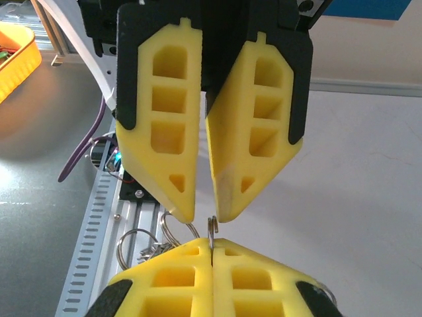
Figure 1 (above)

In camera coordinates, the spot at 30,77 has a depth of 58.2 centimetres.
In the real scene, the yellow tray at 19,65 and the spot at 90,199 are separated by 34.9 centimetres, point to point.
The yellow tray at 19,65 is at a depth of 53.9 centimetres.
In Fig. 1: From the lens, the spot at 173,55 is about 8.3 centimetres away.
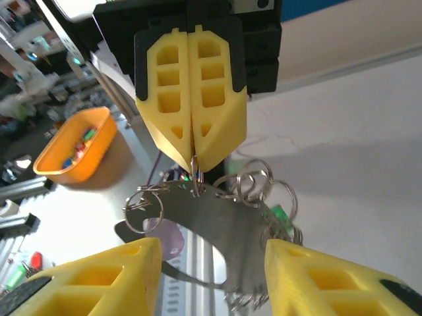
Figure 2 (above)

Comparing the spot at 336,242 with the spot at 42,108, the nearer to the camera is the spot at 336,242.
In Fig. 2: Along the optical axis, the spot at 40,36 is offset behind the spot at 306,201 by 25.9 centimetres.
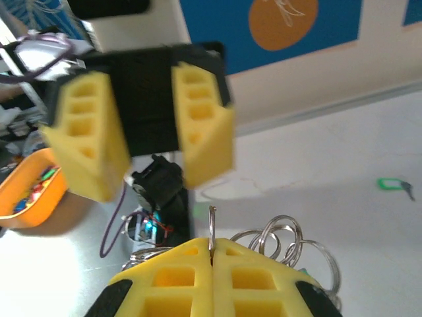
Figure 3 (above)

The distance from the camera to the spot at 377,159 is 52.8 centimetres.
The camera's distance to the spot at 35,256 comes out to 55.9 centimetres.
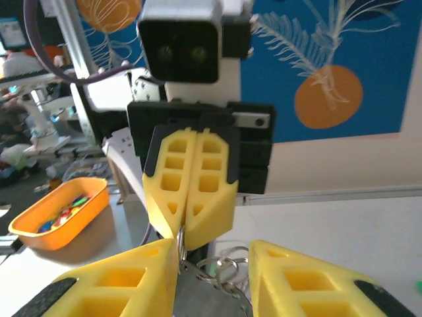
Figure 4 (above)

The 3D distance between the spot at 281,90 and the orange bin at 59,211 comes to 71.3 centimetres.
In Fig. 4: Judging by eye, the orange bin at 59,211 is 76.0 centimetres from the camera.
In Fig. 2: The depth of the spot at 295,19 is 62.1 centimetres.
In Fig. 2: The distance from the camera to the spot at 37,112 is 301.3 centimetres.
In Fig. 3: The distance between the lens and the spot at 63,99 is 11.4 centimetres.
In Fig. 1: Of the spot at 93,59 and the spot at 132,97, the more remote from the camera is the spot at 93,59.
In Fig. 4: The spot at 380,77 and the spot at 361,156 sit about 21.1 centimetres from each other.
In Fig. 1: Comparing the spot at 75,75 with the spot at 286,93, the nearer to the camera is the spot at 286,93.
